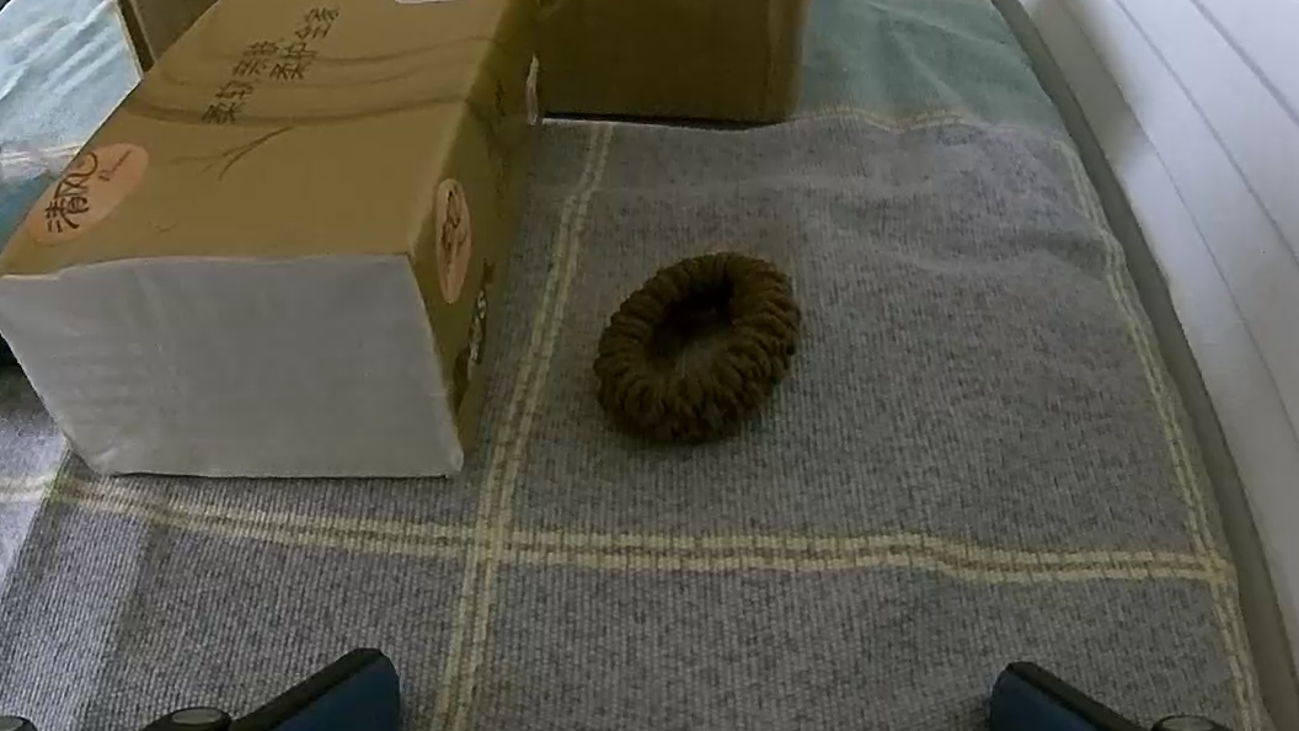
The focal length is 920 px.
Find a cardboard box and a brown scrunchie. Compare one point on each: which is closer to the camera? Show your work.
Cardboard box: at (261, 273), depth ≈ 14.0 cm
Brown scrunchie: at (691, 357), depth ≈ 19.1 cm
Compare the depths: 14.0 < 19.1
Closer to the camera: cardboard box
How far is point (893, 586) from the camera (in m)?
0.166
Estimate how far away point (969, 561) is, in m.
0.170
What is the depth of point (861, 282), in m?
0.213
